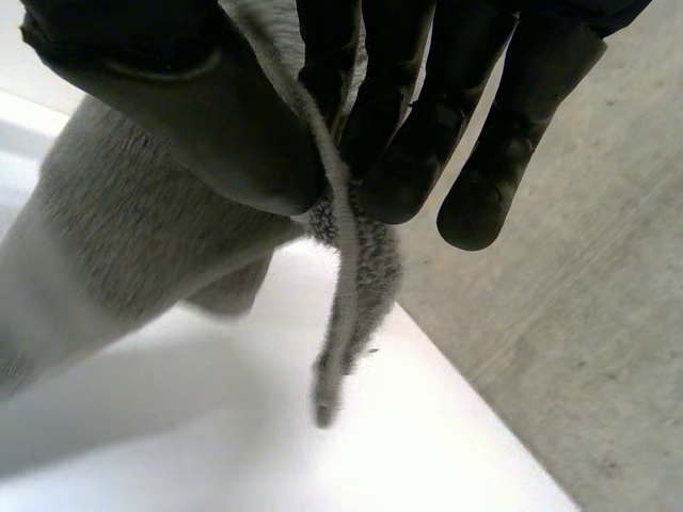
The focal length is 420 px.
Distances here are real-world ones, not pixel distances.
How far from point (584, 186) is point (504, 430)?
0.40m

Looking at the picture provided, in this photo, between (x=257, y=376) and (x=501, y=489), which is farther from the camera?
(x=501, y=489)

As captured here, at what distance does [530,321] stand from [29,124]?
86.0 cm

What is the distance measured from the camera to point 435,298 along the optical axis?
79.4cm

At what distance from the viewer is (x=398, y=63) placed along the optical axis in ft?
0.44

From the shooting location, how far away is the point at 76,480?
28.5 cm

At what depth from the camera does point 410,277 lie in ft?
2.75

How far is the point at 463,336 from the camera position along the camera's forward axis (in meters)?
0.74

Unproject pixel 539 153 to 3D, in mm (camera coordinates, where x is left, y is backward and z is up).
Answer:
(-344, -713, 170)

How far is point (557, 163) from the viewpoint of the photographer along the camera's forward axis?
2.268 ft

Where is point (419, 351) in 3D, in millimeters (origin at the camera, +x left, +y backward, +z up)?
(-140, -716, -169)

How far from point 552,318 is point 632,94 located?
1.194 feet

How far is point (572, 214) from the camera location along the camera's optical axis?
663 mm

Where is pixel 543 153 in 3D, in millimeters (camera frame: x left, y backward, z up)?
(-349, -709, 169)

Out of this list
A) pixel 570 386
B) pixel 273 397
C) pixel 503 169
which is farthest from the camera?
pixel 570 386

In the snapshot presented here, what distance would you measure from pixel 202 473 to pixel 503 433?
1.591ft

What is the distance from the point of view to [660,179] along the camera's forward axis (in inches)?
23.44

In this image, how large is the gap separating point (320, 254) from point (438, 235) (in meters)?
0.23

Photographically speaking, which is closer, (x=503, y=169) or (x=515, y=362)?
(x=503, y=169)

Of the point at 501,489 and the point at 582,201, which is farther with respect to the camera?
the point at 582,201

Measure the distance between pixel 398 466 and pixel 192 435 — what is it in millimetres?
230

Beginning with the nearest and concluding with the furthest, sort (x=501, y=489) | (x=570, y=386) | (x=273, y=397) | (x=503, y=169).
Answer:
1. (x=503, y=169)
2. (x=273, y=397)
3. (x=501, y=489)
4. (x=570, y=386)

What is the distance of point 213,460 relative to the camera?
13.76 inches
